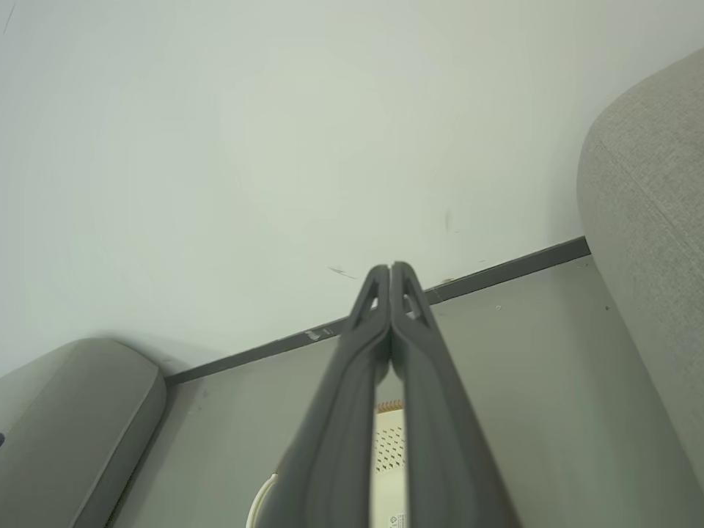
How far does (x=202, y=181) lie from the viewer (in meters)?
0.656

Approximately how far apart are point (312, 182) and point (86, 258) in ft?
1.997

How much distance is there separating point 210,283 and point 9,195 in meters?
0.432

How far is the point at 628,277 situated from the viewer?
0.291 m

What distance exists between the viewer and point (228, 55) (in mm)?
499

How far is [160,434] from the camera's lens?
1071 millimetres

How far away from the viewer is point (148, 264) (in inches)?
33.01

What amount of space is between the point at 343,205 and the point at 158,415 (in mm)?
892

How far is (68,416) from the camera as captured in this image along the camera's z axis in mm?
898

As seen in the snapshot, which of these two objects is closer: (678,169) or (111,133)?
(678,169)

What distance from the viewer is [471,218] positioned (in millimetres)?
611

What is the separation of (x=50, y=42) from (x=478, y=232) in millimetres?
714

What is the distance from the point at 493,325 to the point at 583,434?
22.7 centimetres

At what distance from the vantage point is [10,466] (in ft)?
2.519

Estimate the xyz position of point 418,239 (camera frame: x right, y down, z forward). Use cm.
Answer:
(12.3, -4.4, 66.0)

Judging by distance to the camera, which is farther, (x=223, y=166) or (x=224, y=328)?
(x=224, y=328)

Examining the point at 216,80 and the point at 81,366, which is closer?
the point at 216,80

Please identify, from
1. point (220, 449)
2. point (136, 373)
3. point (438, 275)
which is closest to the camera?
point (438, 275)

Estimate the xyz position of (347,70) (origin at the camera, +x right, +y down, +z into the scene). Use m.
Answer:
(-0.005, -0.257, 0.483)

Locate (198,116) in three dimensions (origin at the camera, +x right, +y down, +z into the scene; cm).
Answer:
(-23.4, -22.7, 57.0)

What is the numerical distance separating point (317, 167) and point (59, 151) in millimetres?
471

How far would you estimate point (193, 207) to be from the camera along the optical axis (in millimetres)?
699

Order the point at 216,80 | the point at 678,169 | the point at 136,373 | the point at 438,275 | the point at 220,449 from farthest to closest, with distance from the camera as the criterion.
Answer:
1. the point at 136,373
2. the point at 220,449
3. the point at 438,275
4. the point at 216,80
5. the point at 678,169
